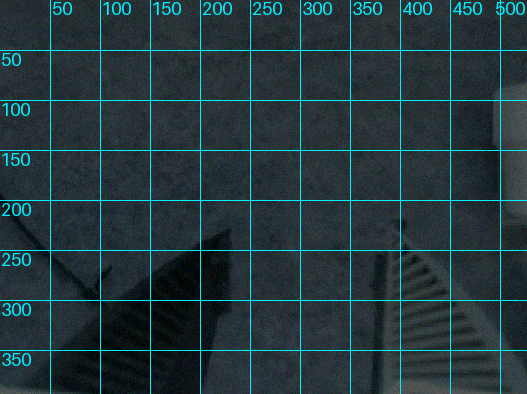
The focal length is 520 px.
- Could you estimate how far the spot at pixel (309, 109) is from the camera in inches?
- 7 inches
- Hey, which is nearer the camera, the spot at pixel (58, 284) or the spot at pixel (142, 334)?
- The spot at pixel (142, 334)
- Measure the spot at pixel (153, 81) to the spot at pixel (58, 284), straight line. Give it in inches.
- 3 inches
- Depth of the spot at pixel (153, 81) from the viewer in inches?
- 7 inches
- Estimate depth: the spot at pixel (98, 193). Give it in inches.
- 7 inches
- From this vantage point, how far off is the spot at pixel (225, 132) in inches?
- 7 inches
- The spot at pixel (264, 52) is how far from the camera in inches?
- 7 inches
